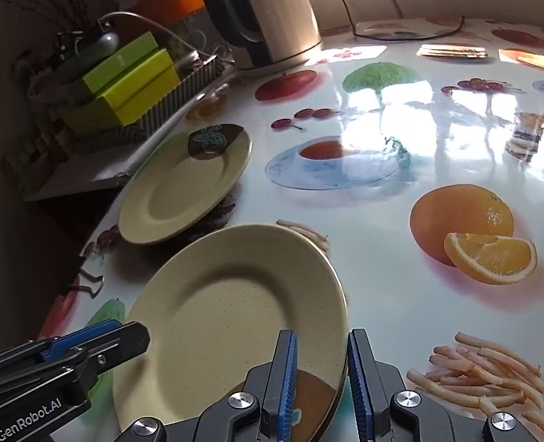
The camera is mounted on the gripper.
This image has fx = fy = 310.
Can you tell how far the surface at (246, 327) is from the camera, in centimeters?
15.0 cm
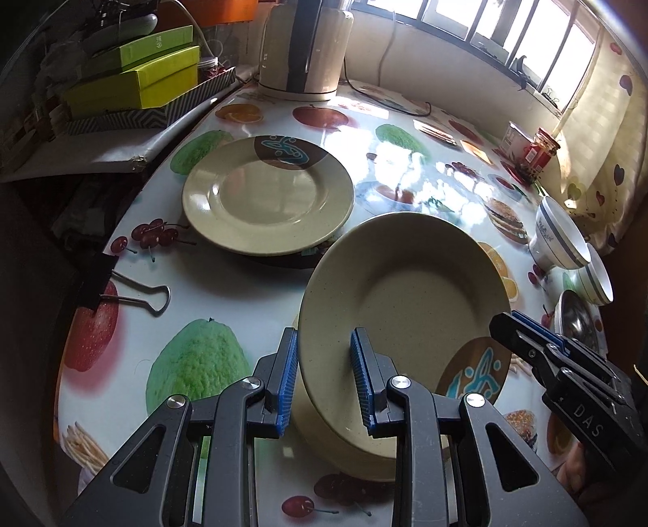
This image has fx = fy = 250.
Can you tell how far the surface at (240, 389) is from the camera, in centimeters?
7.5 cm
